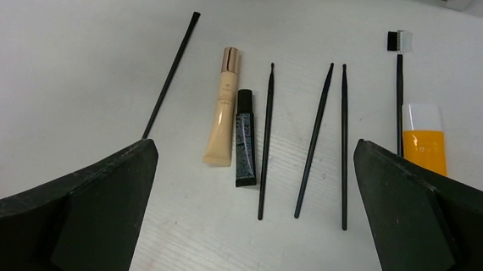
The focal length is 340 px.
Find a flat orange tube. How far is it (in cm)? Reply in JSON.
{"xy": [425, 142], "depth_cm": 29.6}
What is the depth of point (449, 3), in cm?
34.5
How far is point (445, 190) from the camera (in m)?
0.09
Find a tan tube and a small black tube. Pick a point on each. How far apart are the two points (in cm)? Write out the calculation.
Tan tube: at (221, 110), depth ~ 34.1 cm
Small black tube: at (245, 137), depth ~ 32.7 cm
Offset across the image ~ 3.6 cm
Depth offset = 34.1 - 32.7 = 1.4 cm
Straight-line distance = sqrt(offset across the image**2 + depth offset**2) = sqrt(3.6**2 + 1.4**2) = 3.9 cm
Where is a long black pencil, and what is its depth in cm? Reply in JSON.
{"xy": [171, 74], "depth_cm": 37.8}
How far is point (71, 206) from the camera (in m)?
0.08
